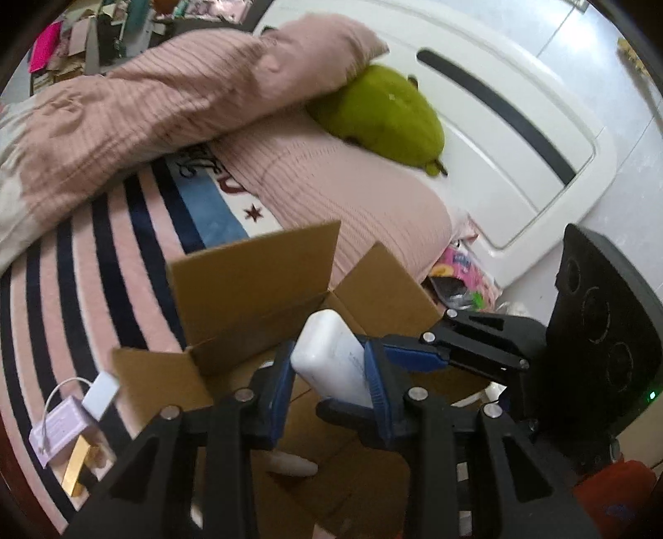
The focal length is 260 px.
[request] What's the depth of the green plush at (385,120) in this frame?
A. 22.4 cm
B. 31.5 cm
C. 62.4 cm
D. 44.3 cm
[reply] D
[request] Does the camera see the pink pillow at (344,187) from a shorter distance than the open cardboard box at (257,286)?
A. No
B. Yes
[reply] A
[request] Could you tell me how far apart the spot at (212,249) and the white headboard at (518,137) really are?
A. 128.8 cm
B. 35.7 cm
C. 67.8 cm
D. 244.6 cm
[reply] C
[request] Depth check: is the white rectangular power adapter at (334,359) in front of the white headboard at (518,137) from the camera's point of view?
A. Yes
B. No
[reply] A
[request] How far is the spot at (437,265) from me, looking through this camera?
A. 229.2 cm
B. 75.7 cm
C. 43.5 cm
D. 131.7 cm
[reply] C
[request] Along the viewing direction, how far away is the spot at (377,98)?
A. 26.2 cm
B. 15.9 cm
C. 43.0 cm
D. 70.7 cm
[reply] C
